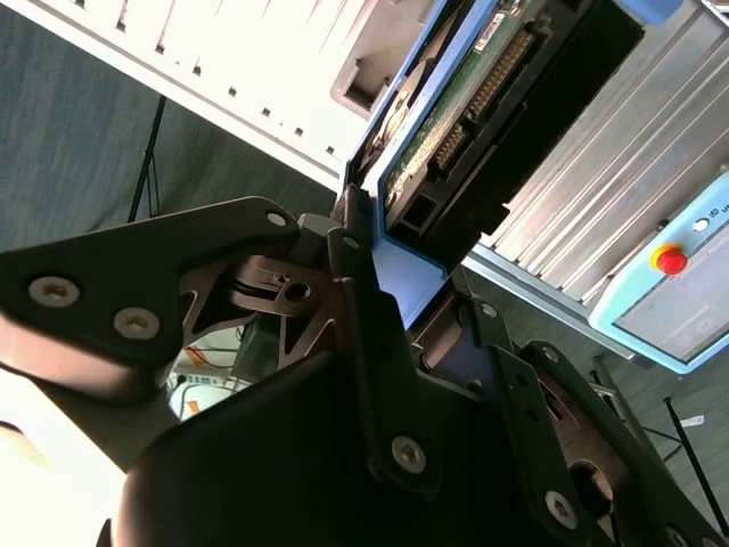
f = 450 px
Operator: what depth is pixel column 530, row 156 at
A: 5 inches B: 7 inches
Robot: A: 5 inches
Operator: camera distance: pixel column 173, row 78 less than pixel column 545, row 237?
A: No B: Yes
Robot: B: Yes
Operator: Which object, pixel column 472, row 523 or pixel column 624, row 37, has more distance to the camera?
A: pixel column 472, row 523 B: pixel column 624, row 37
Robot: B: pixel column 624, row 37
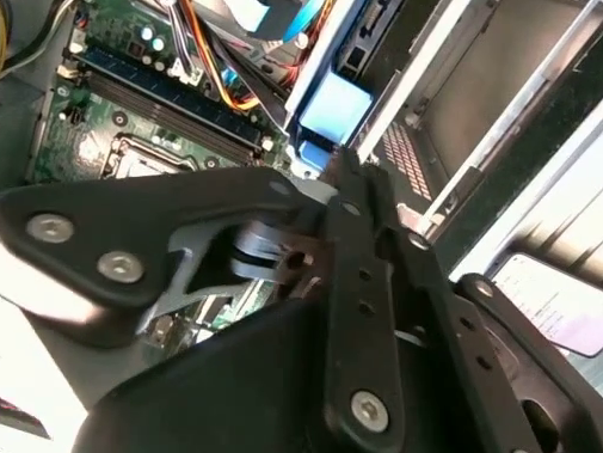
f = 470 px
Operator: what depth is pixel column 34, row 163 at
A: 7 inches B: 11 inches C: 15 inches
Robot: C: 15 inches
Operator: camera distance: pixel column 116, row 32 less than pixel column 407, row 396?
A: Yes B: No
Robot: B: No
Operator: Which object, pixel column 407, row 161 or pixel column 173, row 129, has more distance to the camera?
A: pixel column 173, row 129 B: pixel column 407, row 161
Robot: A: pixel column 173, row 129
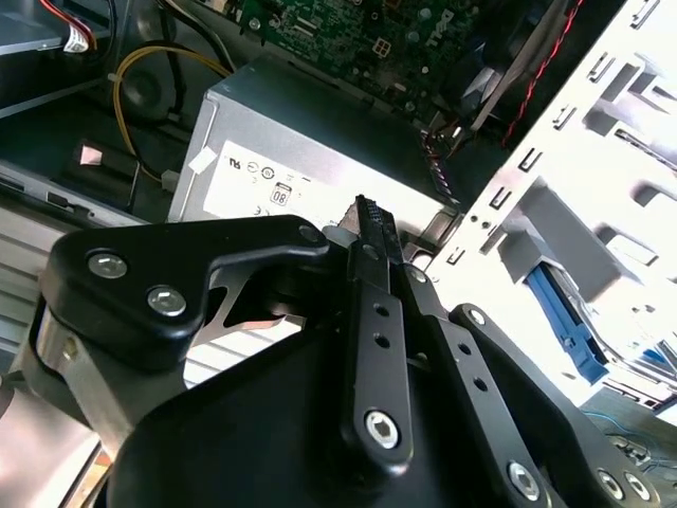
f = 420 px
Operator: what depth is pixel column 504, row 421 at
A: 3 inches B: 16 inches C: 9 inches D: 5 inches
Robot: A: 3 inches
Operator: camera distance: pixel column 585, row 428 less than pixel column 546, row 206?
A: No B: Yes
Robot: B: Yes
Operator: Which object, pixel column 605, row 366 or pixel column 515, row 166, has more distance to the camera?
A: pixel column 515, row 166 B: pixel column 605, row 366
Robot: B: pixel column 605, row 366
